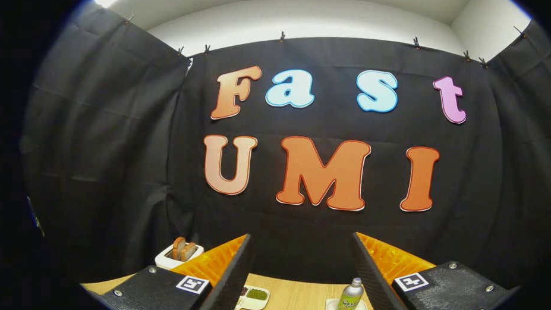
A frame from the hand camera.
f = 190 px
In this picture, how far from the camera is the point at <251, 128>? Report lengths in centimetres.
About 88.5 centimetres
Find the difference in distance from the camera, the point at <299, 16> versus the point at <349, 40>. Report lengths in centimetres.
About 15.5 centimetres
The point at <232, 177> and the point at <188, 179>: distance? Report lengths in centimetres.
About 29.8 centimetres
